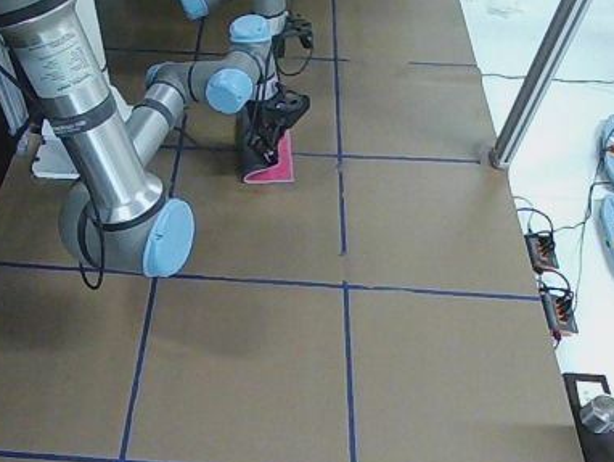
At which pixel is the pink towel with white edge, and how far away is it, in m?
(283, 171), 1.411 m
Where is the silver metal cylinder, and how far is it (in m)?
(600, 414), 1.082 m
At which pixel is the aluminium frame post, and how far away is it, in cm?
(542, 81), 123.4 cm
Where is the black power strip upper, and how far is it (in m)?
(540, 245), 1.377 m
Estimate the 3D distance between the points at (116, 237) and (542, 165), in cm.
127.6
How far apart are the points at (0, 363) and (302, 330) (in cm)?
58.6
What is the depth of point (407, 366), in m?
1.131
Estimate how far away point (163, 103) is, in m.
1.090
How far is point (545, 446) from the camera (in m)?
1.036
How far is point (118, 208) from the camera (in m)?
0.820
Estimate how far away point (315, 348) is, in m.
1.153
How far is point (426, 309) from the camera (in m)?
1.204
